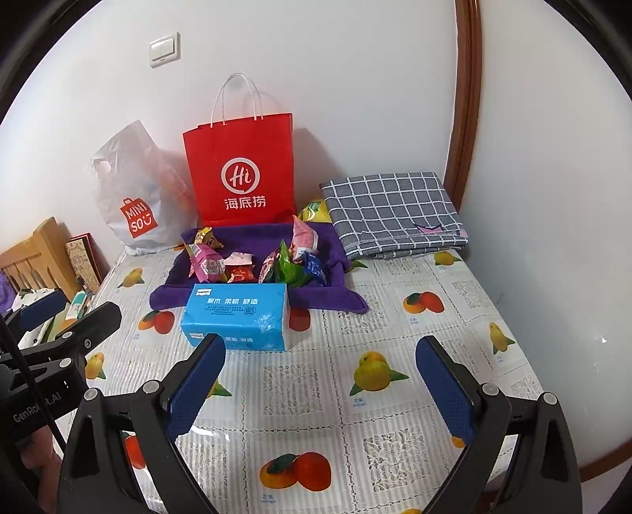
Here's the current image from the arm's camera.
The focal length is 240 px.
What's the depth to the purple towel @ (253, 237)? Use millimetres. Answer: 541 mm.
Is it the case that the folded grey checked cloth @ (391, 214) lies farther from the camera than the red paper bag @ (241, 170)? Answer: Yes.
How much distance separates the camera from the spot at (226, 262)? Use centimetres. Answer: 42.5 cm.
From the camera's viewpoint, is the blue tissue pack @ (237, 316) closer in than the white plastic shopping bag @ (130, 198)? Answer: Yes.
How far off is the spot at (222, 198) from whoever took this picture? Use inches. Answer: 19.5 in.
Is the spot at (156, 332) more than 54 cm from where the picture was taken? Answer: No.
